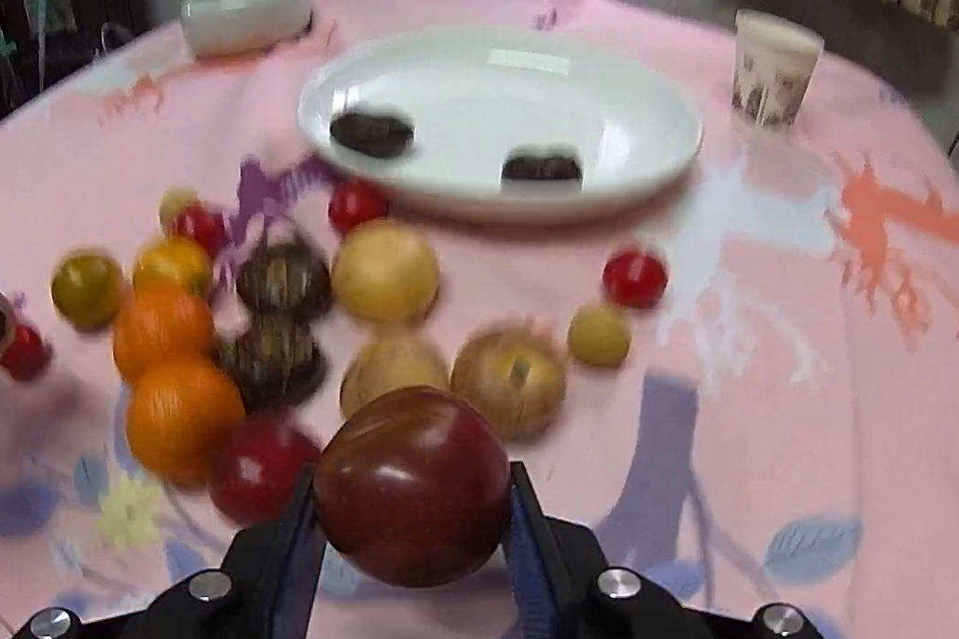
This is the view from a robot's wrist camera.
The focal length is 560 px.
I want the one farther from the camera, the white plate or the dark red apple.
white plate
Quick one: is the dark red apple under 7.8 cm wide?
yes
